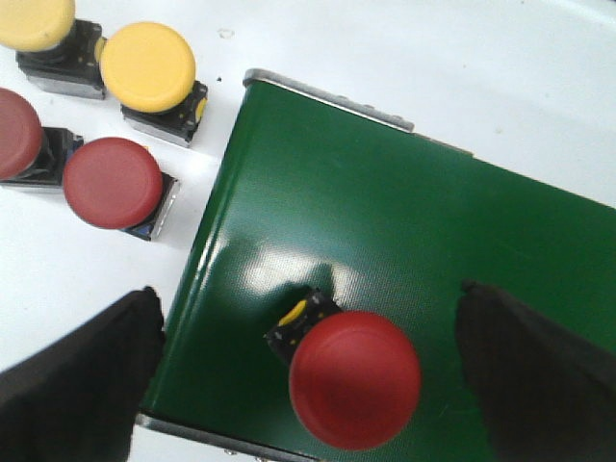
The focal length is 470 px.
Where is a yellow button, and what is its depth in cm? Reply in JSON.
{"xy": [148, 71], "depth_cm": 20.1}
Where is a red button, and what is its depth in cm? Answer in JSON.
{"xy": [112, 182], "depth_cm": 19.5}
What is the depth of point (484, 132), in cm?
30.8
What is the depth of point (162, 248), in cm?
26.6
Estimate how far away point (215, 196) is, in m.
0.210
